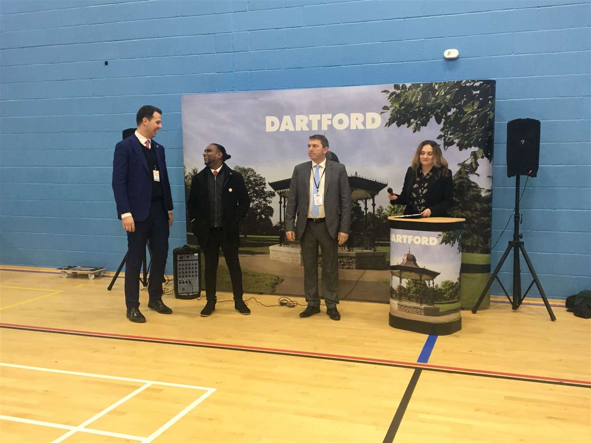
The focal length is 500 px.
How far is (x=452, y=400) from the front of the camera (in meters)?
2.74

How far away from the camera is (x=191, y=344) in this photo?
147 inches

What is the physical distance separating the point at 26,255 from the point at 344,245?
4.61 meters

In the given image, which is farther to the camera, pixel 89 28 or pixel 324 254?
pixel 89 28

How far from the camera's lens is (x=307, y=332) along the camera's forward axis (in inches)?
158

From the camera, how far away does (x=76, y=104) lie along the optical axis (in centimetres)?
651

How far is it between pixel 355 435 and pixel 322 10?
4550mm

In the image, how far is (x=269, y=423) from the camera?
251cm

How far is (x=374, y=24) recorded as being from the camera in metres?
5.32

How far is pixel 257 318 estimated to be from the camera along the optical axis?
442 centimetres

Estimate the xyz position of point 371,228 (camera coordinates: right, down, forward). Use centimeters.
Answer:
(75, 7, 493)

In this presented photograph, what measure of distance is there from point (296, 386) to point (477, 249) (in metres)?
2.50

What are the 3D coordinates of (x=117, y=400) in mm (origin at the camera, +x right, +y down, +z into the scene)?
(-993, 1000, 2781)

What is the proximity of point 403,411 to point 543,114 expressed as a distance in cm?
357

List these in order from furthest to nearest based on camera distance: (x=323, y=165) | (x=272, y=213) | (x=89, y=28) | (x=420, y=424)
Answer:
(x=89, y=28)
(x=272, y=213)
(x=323, y=165)
(x=420, y=424)

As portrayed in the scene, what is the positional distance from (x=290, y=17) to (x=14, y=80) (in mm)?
3938

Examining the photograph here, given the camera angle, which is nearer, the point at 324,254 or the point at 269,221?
the point at 324,254

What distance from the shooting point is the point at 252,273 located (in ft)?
17.4

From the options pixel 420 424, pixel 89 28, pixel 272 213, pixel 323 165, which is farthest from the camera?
pixel 89 28

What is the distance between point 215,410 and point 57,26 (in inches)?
232

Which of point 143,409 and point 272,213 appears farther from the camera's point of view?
point 272,213

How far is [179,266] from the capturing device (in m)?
5.22

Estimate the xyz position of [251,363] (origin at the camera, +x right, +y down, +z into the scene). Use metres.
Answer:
(-0.29, 0.95, 3.33)
